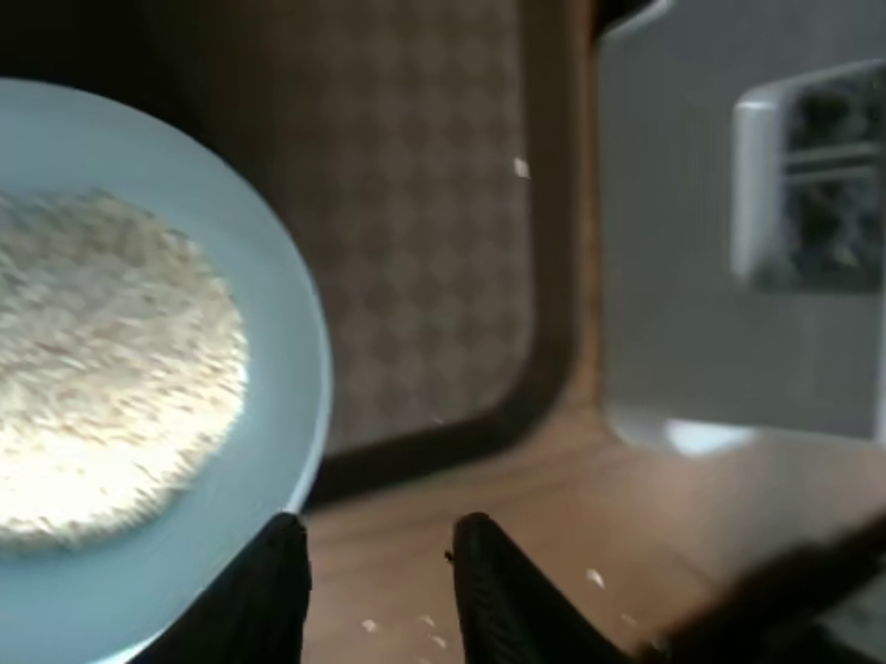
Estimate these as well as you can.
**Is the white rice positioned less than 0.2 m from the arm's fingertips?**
yep

